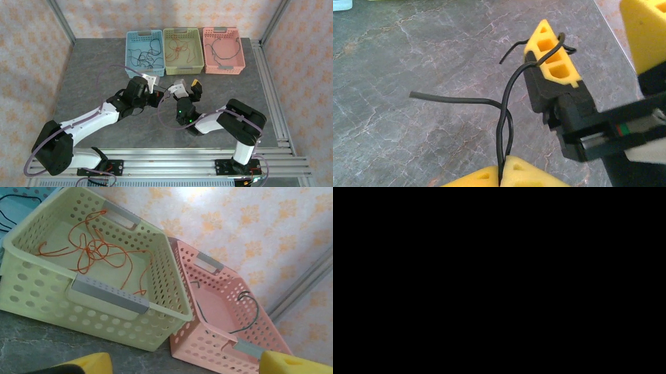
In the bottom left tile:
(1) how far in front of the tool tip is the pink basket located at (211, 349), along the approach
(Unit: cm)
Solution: 17.4
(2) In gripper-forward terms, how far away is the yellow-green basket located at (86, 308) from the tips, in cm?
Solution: 13.4
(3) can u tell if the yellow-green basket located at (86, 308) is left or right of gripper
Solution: left
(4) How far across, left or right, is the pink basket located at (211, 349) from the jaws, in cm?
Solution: 3.8 right
